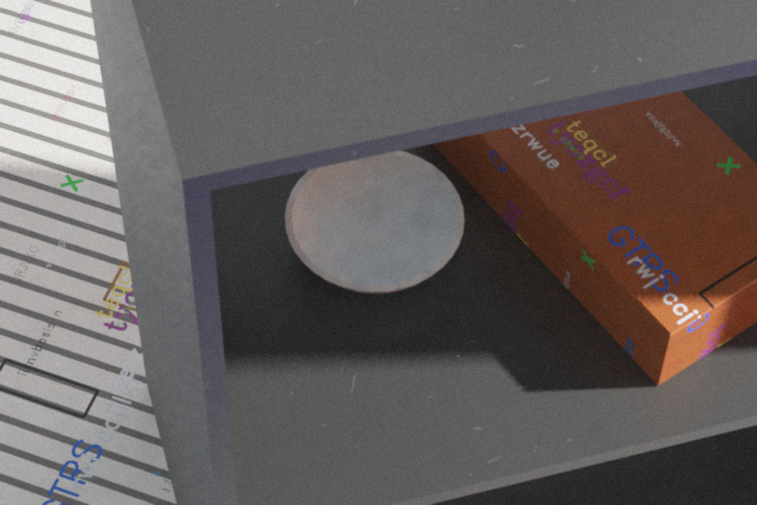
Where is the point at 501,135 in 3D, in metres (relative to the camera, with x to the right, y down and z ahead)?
(0.053, -0.050, 0.861)

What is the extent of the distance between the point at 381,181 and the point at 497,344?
9.3 cm

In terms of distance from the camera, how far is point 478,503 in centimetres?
106.8

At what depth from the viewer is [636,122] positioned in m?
0.87

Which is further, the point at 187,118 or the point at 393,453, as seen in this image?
the point at 393,453

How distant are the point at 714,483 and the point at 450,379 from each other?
0.965 feet

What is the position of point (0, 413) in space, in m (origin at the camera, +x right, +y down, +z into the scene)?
(-0.209, 0.089, 1.105)

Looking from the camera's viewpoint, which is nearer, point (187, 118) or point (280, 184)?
point (187, 118)

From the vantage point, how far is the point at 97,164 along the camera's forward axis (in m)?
1.21

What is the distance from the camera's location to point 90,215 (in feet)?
3.89

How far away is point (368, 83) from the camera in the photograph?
619mm

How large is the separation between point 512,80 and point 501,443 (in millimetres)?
236

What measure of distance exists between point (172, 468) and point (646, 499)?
0.25 meters

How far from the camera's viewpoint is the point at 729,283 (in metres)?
0.82

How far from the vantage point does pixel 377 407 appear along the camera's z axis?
0.83 m

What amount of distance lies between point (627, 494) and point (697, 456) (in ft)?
0.15

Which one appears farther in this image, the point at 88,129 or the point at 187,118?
the point at 88,129

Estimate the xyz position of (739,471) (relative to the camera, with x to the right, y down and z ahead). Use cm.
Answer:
(19.5, 11.8, 108.2)

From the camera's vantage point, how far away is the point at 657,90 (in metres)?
0.63

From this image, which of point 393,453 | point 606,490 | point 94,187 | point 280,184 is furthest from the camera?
point 94,187

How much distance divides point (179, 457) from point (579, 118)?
0.824ft

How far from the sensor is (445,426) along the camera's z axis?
2.696 feet

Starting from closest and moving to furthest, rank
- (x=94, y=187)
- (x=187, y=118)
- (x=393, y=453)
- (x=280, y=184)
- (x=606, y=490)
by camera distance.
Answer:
(x=187, y=118) → (x=393, y=453) → (x=280, y=184) → (x=606, y=490) → (x=94, y=187)
